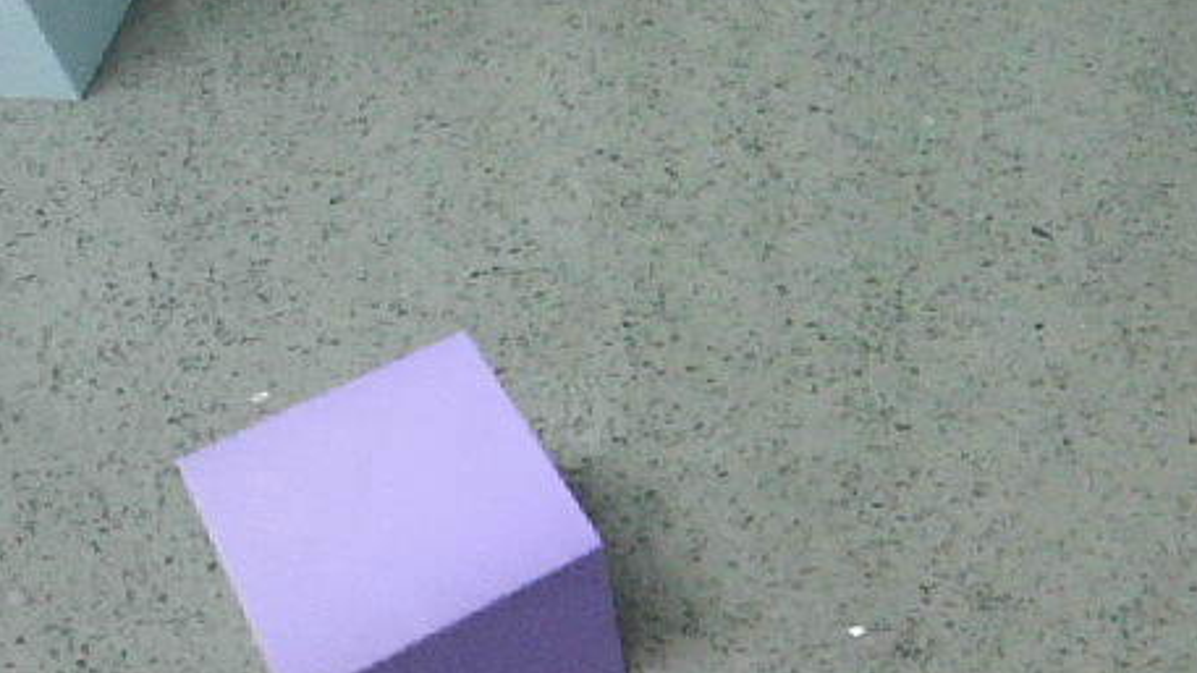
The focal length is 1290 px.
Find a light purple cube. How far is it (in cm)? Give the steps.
Position in the image: (407, 548)
Edge pixels: (260, 647), (576, 500)
Apparent size = sqrt((576 - 260)^2 + (647 - 500)^2) = 349 px
Real size: about 6.1 cm
Distance = focal length * real size / apparent size = 1290 * 6.1 / 349 = 22.5 cm
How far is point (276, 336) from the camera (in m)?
0.341
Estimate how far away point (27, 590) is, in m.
0.300
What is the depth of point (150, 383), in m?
0.333
